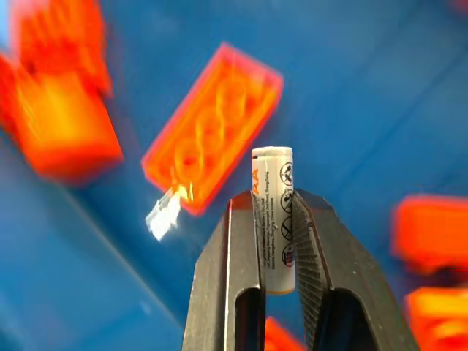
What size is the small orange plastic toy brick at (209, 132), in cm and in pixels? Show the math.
Actual size ≈ 7.0 cm
Endpoints: (171, 187), (258, 62)
Size in pixels = √((258 − 171)² + (187 − 62)²) = 152 px
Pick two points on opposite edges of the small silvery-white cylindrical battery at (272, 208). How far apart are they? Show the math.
Actual size ≈ 4.7 cm
Endpoints: (271, 147), (274, 294)
Size in pixels = √((274 − 271)² + (294 − 147)²) = 147 px
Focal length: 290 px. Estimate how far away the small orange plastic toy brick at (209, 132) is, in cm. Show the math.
Distance = focal length × actual size ÷ size in pixels = 290 × 7.0 ÷ 152 = 13.4 cm
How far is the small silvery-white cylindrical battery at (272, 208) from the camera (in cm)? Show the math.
Distance = focal length × actual size ÷ size in pixels = 290 × 4.7 ÷ 147 = 9.3 cm
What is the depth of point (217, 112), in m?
0.131
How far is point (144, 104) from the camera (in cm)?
14.3
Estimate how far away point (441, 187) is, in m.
0.115
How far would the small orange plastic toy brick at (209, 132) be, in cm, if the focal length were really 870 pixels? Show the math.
Distance = focal length × actual size ÷ size in pixels = 870 × 7.0 ÷ 152 = 40.1 cm
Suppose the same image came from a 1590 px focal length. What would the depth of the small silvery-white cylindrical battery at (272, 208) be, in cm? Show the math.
Distance = focal length × actual size ÷ size in pixels = 1590 × 4.7 ÷ 147 = 50.8 cm
